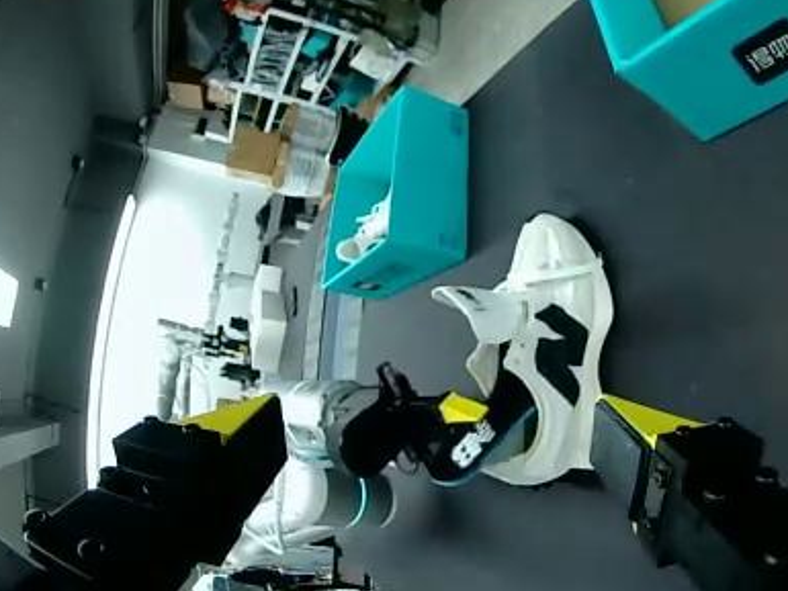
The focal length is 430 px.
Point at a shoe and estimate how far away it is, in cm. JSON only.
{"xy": [541, 326], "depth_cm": 39.3}
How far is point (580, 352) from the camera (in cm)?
39.1
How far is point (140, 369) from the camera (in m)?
3.75
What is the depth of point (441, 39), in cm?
327.8
